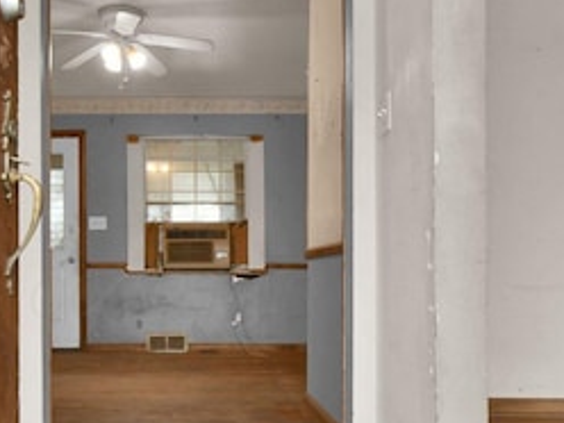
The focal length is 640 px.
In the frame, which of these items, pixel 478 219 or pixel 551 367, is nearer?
pixel 478 219

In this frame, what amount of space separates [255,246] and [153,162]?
57.9 inches

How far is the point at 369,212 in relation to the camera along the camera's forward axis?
2538 millimetres

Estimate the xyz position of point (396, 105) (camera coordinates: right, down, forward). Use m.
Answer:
(0.36, -0.34, 2.31)

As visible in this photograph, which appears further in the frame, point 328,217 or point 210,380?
point 210,380

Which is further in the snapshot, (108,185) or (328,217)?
(108,185)

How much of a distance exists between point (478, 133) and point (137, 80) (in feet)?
15.9

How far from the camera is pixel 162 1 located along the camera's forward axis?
183 inches

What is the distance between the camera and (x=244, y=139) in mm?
7214

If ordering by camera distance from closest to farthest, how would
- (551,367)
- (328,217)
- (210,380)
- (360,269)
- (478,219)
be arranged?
1. (478,219)
2. (360,269)
3. (328,217)
4. (551,367)
5. (210,380)

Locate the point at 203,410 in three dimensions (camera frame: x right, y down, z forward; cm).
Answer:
(-48, 120, 370)

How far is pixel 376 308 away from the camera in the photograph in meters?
2.47

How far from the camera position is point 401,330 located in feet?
7.14

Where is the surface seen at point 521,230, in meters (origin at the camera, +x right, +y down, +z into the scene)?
(1.35, 0.14, 4.03)

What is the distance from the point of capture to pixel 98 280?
6.65 metres

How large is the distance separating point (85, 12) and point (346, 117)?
112 inches

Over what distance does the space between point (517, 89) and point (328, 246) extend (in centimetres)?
175

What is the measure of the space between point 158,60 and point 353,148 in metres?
3.18

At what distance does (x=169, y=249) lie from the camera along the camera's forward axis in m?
6.86

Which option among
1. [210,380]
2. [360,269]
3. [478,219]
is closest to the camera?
[478,219]

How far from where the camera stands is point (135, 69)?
5.02 metres

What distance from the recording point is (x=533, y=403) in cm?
388

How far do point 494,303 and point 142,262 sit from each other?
3928 mm
